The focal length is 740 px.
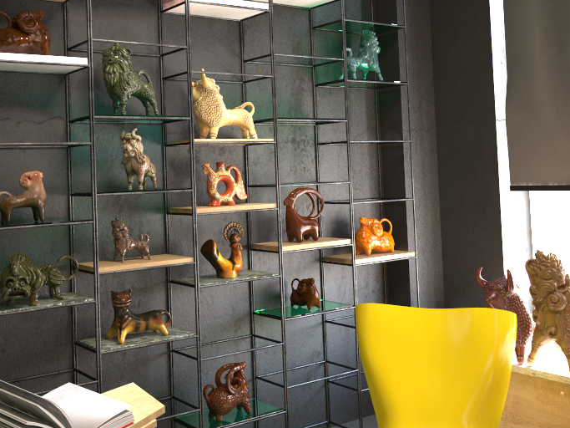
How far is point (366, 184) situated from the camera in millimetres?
4504

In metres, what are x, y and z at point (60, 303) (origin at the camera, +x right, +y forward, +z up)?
(-0.93, 3.06, -0.37)

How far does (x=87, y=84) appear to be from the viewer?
11.1ft

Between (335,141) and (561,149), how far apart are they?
1.22 metres

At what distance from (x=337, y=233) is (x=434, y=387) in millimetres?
1467

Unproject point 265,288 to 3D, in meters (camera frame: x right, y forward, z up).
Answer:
(-0.11, 4.05, -0.40)

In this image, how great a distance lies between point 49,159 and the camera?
3.28 metres

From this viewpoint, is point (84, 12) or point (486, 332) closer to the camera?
point (486, 332)

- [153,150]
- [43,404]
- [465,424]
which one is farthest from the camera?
[153,150]

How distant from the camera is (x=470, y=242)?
4479mm

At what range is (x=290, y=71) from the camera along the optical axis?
4129mm

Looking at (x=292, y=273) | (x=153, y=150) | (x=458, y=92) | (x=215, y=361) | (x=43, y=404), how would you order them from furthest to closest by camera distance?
(x=458, y=92)
(x=292, y=273)
(x=215, y=361)
(x=153, y=150)
(x=43, y=404)

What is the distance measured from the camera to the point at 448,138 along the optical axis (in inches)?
179

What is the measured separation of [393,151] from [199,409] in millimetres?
1936

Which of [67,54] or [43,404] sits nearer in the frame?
[43,404]

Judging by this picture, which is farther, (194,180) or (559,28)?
(559,28)

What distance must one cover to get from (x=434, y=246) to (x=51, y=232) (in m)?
2.36

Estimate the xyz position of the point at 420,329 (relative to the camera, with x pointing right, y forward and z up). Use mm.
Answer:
(551, 3127, -468)

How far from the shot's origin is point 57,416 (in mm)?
2479

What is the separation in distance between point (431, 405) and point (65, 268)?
1.67 m

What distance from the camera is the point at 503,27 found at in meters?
4.31

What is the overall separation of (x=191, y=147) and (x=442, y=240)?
1.91 meters

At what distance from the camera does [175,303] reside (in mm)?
3705
